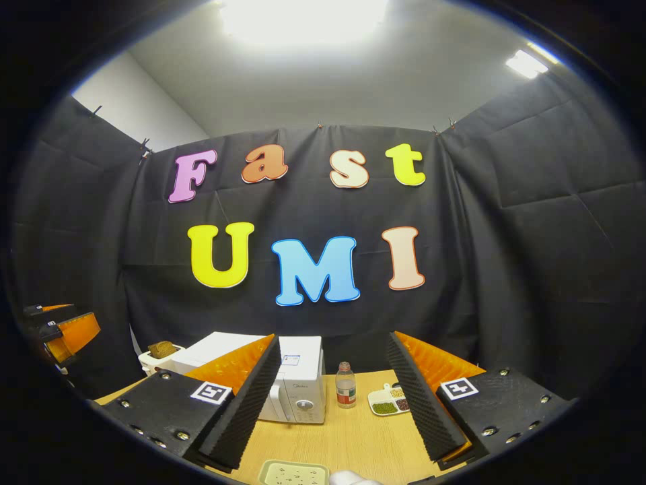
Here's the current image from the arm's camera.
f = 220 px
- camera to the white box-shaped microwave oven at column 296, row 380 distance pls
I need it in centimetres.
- 43.1 cm
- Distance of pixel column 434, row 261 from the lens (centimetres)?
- 98.3 cm
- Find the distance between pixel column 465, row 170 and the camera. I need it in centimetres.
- 102.2 cm
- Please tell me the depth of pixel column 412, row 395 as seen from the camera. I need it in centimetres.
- 7.8 cm
